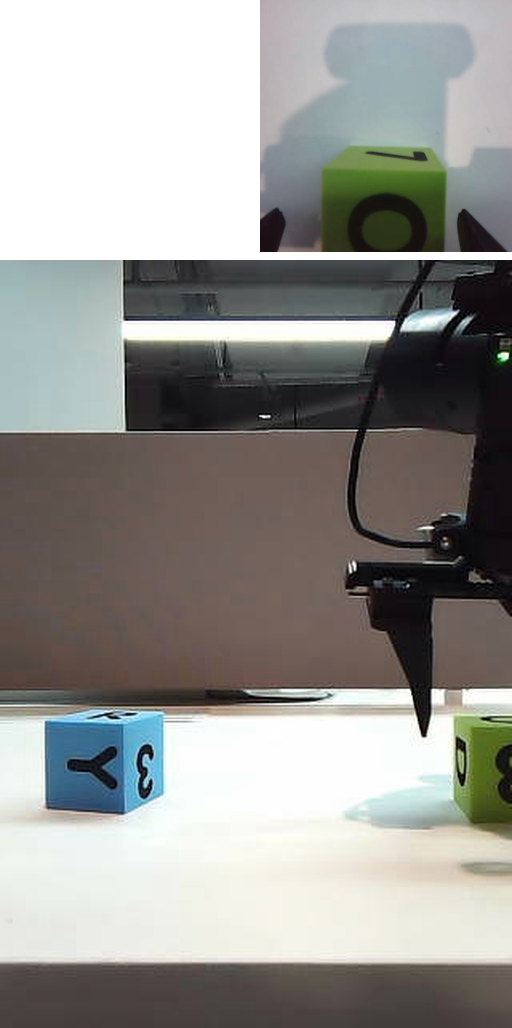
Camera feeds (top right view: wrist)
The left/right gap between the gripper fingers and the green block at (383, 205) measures 0.5 cm right.
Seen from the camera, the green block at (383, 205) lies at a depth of 9.5 cm.
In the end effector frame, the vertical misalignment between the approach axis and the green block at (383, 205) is 0.5 cm up.
